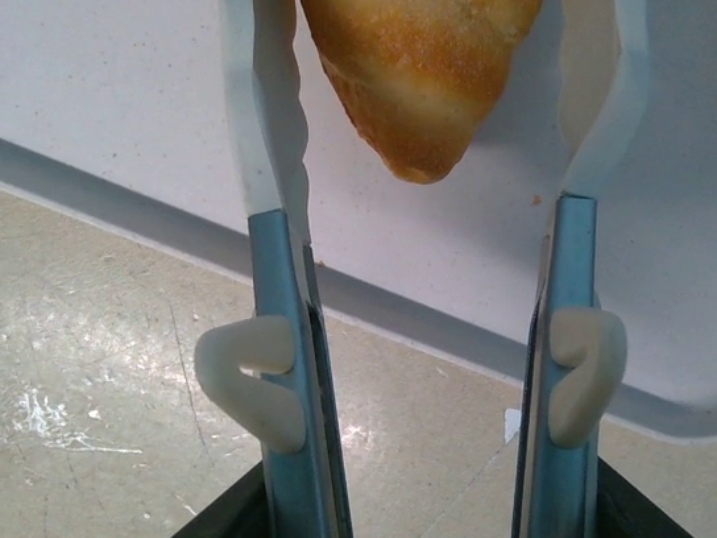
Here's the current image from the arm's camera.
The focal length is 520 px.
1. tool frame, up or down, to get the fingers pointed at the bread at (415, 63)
up
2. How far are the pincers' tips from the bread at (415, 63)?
8.2 centimetres
